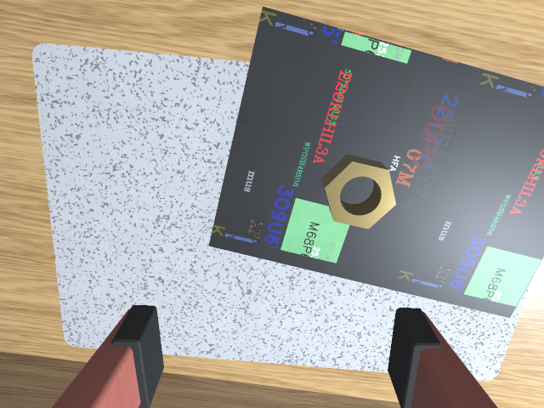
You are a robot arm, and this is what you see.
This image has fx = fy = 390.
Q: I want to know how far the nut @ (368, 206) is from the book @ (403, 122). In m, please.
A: 0.055
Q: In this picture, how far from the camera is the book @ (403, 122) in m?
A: 0.238
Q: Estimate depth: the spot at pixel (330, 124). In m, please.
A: 0.239
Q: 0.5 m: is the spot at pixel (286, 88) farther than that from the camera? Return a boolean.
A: False
